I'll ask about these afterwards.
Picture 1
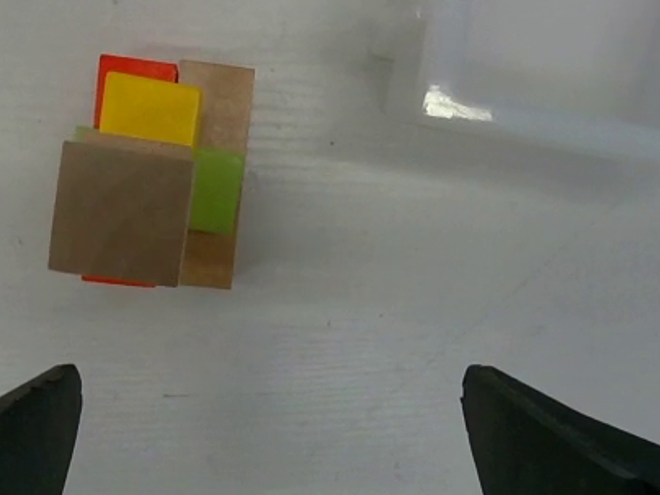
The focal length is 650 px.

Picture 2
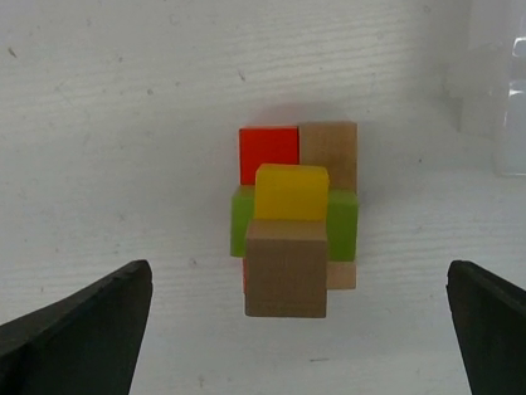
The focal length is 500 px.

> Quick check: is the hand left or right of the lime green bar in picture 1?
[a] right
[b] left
a
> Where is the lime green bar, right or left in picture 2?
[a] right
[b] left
a
